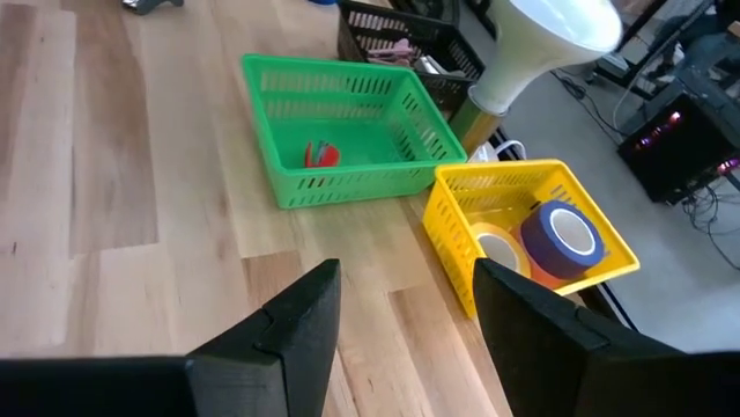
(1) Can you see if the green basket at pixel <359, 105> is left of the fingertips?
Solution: yes
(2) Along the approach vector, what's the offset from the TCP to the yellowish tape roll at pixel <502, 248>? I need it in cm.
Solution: about 16.8 centimeters
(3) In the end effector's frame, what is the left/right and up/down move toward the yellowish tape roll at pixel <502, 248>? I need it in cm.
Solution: right: 8.6 centimeters / down: 7.5 centimeters
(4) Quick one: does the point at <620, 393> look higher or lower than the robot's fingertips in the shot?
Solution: lower
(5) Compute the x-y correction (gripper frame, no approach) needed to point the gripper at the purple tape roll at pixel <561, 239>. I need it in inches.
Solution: right: 5.0 inches / down: 2.6 inches
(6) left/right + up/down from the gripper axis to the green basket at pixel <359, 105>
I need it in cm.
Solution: left: 2.9 centimeters / up: 2.4 centimeters
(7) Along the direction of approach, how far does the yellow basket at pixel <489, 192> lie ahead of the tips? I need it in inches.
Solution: about 8.5 inches
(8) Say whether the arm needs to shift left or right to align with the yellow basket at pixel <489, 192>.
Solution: right
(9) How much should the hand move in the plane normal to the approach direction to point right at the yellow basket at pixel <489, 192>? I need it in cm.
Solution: right: 8.6 centimeters / down: 4.6 centimeters
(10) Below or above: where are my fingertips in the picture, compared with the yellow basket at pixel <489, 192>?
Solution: below
